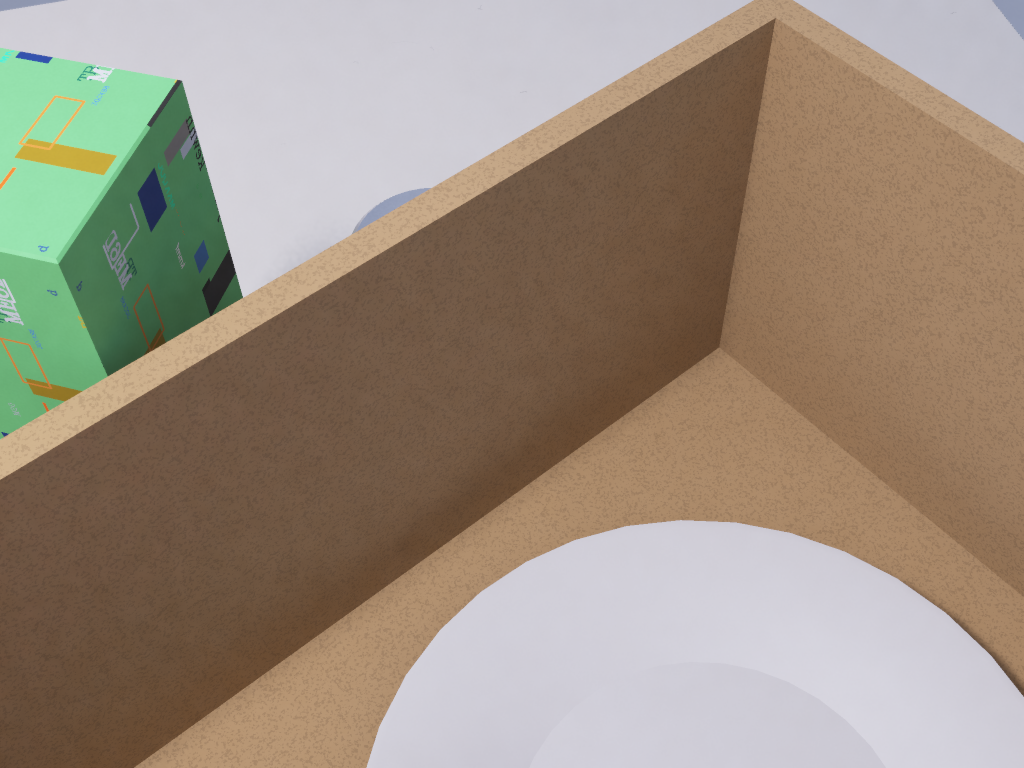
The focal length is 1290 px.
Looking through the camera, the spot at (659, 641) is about 454 mm away.
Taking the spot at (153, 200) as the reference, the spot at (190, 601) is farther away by 56 mm.
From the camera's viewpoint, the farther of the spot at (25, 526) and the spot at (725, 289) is the spot at (725, 289).
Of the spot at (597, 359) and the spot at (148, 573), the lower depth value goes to the spot at (148, 573).
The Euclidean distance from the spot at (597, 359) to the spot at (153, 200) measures 190 mm.
